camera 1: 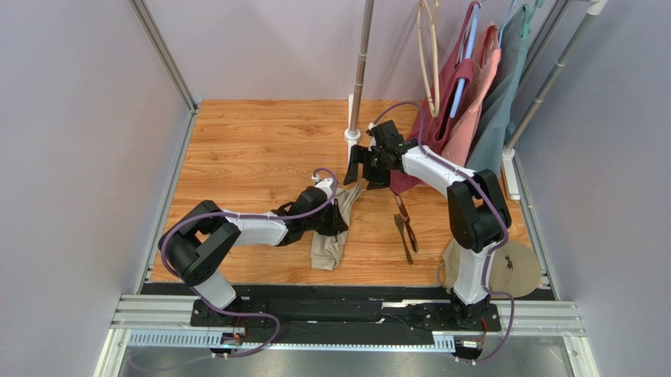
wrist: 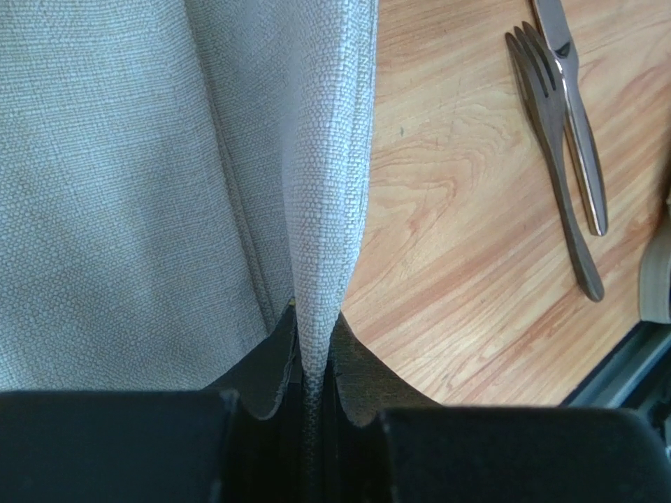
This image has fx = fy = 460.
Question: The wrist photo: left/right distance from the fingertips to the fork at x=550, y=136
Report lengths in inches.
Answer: Right by 4.6 in

